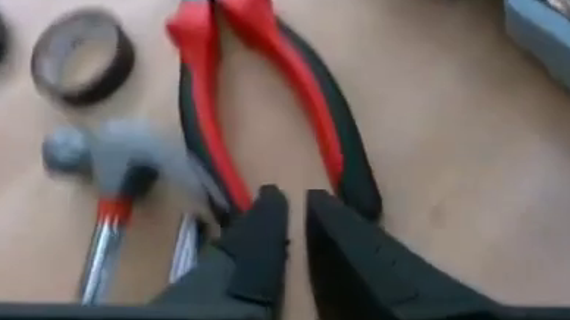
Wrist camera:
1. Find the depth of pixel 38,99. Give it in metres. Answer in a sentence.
The camera is separated from pixel 38,99 by 0.204 m.
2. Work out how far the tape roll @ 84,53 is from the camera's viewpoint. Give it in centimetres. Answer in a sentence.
The depth of the tape roll @ 84,53 is 20.8 cm.
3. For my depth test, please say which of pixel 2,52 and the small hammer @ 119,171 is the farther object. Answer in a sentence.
Of pixel 2,52 and the small hammer @ 119,171, the camera is farther from pixel 2,52.
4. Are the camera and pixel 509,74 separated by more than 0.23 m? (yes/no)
No
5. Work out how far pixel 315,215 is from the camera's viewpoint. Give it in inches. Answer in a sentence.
Seen from the camera, pixel 315,215 lies at a depth of 3.6 in.
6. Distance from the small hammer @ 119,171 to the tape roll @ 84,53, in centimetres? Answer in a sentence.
Measured in 3D, the distance from the tape roll @ 84,53 to the small hammer @ 119,171 is 8.0 cm.
